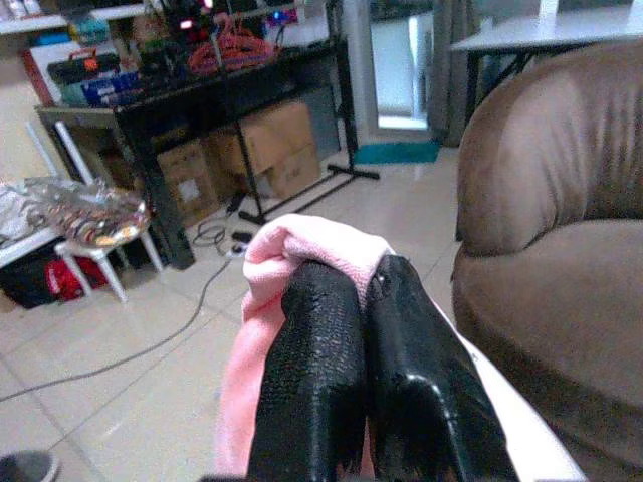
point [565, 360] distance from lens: 65.4 centimetres
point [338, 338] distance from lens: 6.4 centimetres
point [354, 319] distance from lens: 6.9 centimetres
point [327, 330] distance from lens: 6.5 centimetres
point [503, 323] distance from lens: 74.4 centimetres
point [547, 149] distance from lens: 86.7 centimetres
